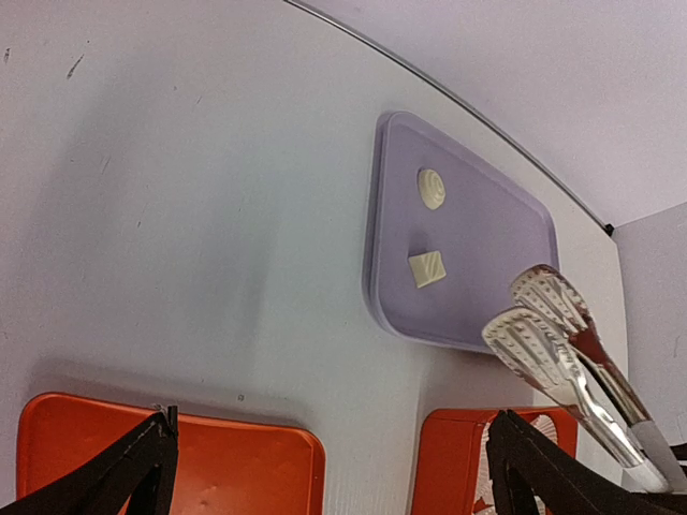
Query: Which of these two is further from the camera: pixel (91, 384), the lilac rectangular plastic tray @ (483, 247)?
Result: the lilac rectangular plastic tray @ (483, 247)
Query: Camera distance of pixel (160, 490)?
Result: 0.078 m
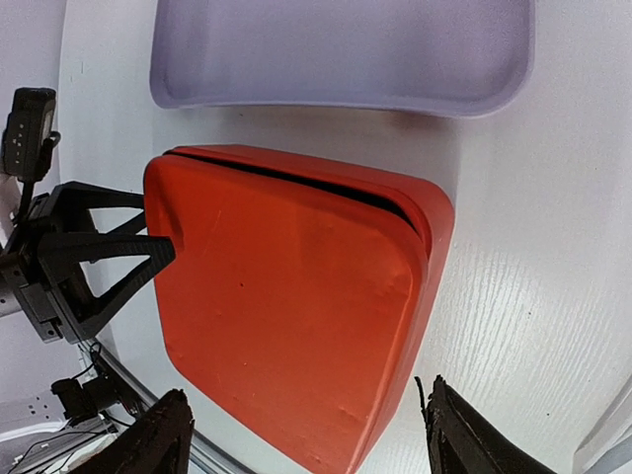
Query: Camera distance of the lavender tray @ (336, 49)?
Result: 0.183 m
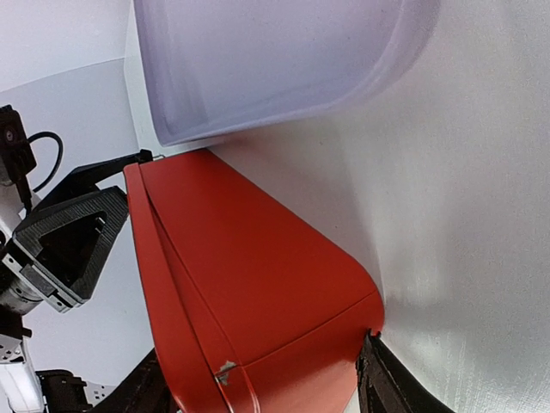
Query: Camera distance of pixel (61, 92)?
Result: 0.566 m
